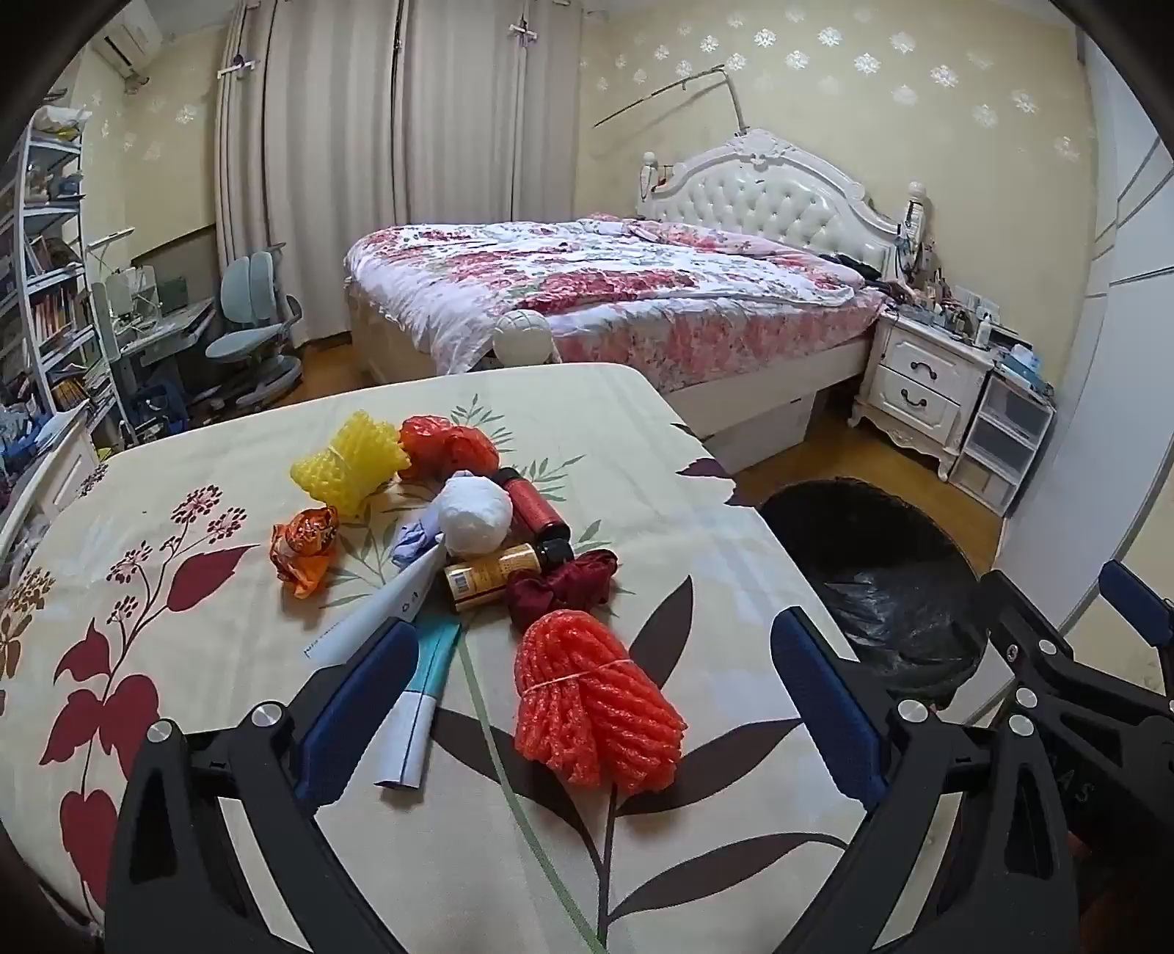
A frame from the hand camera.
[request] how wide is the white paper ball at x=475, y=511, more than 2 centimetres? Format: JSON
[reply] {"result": true}
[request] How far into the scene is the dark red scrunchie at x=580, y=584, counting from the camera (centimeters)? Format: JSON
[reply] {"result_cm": 22}
